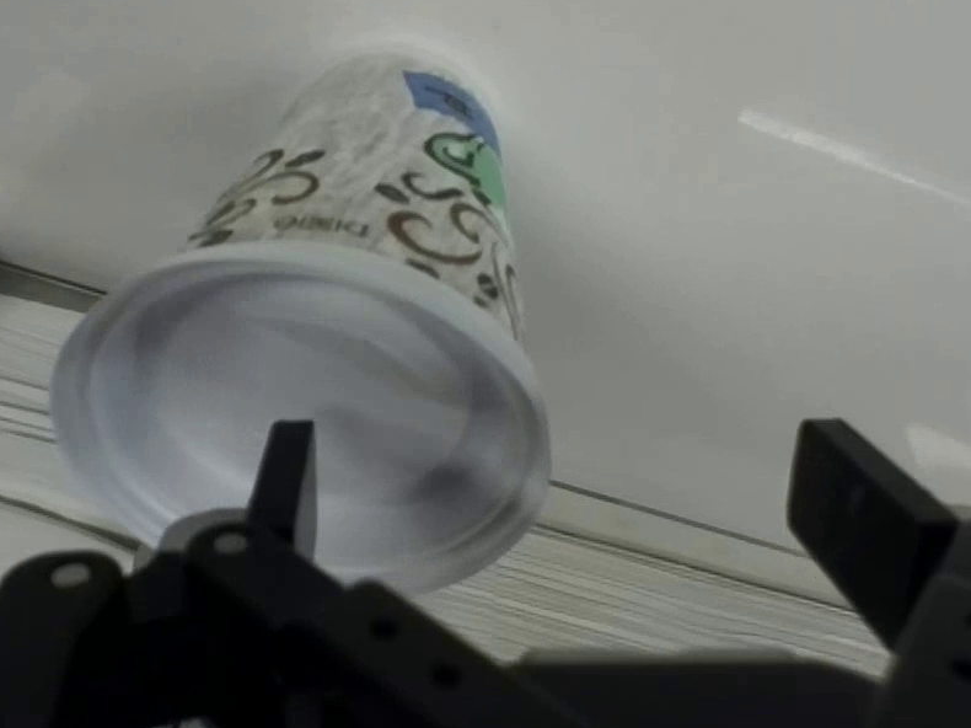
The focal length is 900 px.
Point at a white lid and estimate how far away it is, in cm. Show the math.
Position in the image: (334, 379)
Edge pixels: (58, 361), (550, 451)
Span in pixels = √((550 − 58)² + (451 − 361)²) = 500 px
Real span ≈ 9.4 cm
Depth = focal length × real span / span in pixels = 900 × 9.4 / 500 = 16.9 cm
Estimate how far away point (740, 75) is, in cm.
23.1
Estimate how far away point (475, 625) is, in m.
0.362
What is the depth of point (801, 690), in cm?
9.1
